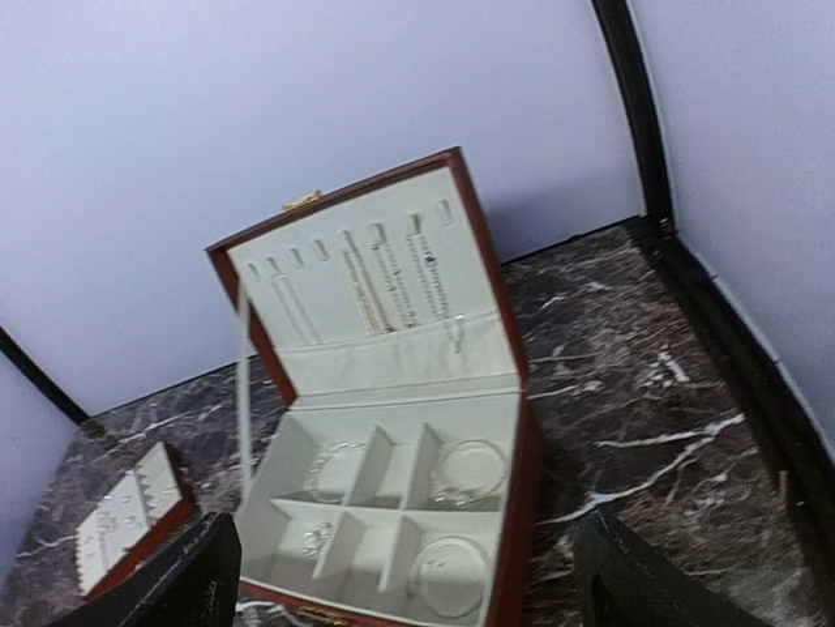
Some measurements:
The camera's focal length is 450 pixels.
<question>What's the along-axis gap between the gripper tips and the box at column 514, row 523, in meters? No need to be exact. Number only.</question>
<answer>0.11</answer>
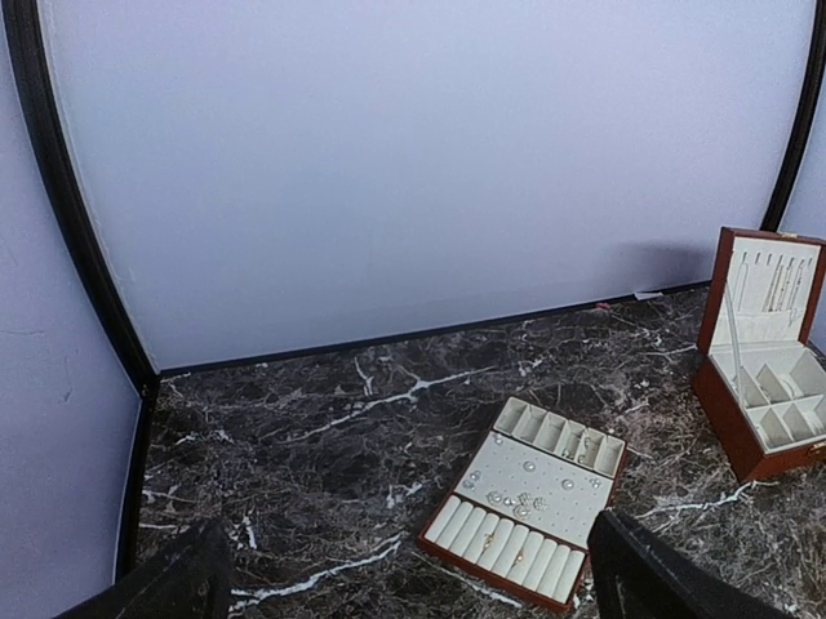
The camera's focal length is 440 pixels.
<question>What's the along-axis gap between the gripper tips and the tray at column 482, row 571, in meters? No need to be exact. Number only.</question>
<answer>0.16</answer>
